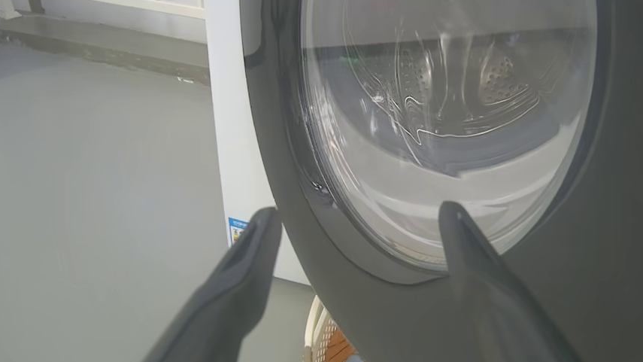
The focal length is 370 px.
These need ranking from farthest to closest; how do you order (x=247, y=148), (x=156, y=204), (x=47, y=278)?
1. (x=156, y=204)
2. (x=47, y=278)
3. (x=247, y=148)

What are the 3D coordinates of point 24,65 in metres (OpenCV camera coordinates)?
(-1.060, -0.414, 1.428)

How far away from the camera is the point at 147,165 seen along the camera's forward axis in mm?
967

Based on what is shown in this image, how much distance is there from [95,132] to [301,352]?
2.818 feet

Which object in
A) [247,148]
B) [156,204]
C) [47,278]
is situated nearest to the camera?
[247,148]

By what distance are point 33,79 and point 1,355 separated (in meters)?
1.107

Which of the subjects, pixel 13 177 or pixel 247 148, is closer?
pixel 247 148

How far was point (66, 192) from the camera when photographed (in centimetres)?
86.1

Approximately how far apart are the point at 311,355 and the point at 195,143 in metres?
0.768

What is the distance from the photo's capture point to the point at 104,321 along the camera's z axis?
24.08 inches

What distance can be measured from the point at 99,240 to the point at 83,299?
0.138m

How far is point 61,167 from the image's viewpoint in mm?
932

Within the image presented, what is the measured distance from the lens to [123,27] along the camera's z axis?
1.453 metres

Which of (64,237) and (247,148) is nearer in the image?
(247,148)

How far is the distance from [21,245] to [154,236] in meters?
0.223

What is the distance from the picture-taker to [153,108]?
4.008 feet

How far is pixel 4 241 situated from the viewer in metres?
0.736

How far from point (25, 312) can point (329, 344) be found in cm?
47.5

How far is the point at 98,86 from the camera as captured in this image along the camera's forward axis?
4.365 feet

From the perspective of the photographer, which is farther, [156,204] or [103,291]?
[156,204]

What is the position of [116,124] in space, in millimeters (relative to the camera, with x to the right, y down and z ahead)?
(-577, -159, 1122)

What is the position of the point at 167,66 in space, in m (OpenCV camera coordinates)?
(-0.535, -0.401, 1.365)

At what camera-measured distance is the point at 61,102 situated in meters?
1.212
